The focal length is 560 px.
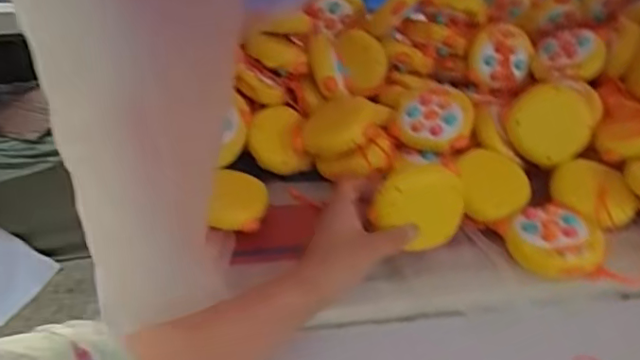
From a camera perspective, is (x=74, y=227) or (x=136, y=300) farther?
(x=74, y=227)

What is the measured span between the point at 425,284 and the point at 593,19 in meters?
0.489

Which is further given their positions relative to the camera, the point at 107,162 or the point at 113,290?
the point at 113,290

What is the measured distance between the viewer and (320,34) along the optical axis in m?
0.704

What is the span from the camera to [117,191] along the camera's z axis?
40.0 cm

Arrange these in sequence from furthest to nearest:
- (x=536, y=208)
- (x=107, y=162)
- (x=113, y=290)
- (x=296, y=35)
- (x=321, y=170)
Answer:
(x=296, y=35), (x=321, y=170), (x=536, y=208), (x=113, y=290), (x=107, y=162)

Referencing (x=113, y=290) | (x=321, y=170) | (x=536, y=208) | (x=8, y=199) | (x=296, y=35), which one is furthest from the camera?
(x=8, y=199)

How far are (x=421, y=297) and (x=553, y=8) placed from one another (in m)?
0.456

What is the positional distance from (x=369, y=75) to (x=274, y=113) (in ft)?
0.504

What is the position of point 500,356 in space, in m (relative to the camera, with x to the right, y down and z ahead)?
(0.163, 0.160, 0.504)

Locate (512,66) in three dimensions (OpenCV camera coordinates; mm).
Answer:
(251, -147, 726)

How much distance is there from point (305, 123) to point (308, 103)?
60mm

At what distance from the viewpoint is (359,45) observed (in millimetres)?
728

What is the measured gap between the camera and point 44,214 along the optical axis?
146.3 cm

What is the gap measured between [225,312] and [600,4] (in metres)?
0.689

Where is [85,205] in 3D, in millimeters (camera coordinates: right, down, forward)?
(-166, 18, 398)

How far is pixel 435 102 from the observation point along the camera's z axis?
644 mm

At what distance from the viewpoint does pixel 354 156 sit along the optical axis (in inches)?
24.38

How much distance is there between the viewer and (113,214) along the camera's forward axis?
16.21 inches

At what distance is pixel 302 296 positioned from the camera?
46.3 cm

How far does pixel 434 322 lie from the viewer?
517 mm

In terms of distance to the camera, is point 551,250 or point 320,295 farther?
point 551,250

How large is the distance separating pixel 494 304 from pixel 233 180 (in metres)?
0.293
